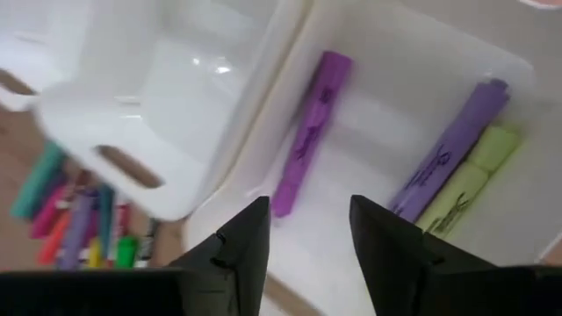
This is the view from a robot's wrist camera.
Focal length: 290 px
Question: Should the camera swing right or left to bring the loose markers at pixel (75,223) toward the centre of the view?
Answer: left

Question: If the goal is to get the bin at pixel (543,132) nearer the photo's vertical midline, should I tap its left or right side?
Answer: right

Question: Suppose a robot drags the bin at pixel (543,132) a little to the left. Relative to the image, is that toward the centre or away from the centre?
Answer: toward the centre

